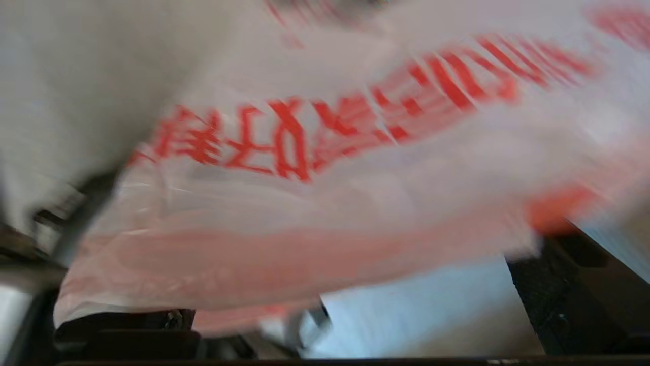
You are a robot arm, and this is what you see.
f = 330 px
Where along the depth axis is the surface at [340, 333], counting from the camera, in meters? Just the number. 1.001
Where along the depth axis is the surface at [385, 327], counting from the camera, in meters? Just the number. 0.958
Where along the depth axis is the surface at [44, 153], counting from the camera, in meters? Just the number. 0.743
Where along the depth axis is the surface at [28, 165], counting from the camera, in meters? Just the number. 0.769
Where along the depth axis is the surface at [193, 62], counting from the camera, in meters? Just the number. 0.591
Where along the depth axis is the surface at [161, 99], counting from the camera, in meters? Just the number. 0.639
